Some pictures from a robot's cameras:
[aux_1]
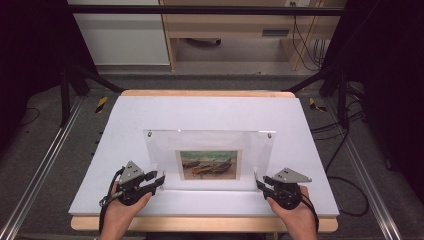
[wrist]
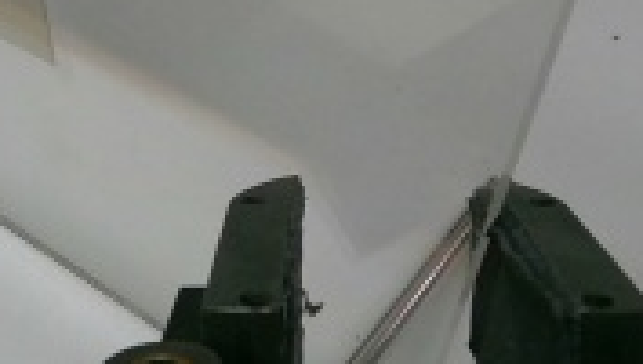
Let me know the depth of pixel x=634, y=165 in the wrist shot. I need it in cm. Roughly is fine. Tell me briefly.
Roughly 18 cm.
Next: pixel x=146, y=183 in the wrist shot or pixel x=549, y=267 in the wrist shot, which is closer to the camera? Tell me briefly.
pixel x=549, y=267 in the wrist shot
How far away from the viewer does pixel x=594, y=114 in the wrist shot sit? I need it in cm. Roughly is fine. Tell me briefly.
Estimated at 19 cm.
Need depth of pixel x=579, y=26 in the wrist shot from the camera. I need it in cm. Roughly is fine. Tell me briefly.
Close to 20 cm.
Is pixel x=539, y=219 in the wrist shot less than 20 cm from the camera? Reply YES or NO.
YES
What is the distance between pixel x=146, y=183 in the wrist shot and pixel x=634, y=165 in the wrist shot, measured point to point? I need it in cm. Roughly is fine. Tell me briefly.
About 11 cm apart.
